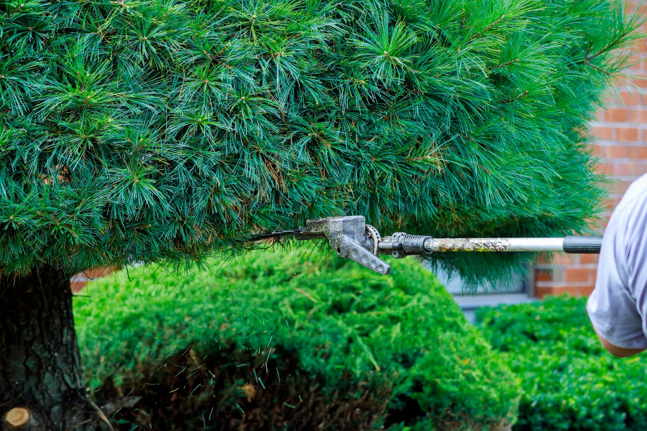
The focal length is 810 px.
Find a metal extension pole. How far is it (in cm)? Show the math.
Pixel: (407, 244)
Edge pixels: (255, 236), (599, 249)
Apparent size = √((599 − 255)² + (249 − 236)²) = 344 px
Physical size ≈ 81.2 cm
Depth = focal length × physical size / apparent size = 810 × 81.2 / 344 = 191.2 cm
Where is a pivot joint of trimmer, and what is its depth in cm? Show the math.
Pixel: (362, 240)
Edge pixels: (295, 234), (428, 252)
Apparent size = √((428 − 295)² + (252 − 234)²) = 134 px
Physical size ≈ 32.3 cm
Depth = focal length × physical size / apparent size = 810 × 32.3 / 134 = 195.2 cm
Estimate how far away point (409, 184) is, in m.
2.124
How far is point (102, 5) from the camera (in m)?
1.807
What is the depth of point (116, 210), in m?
1.846
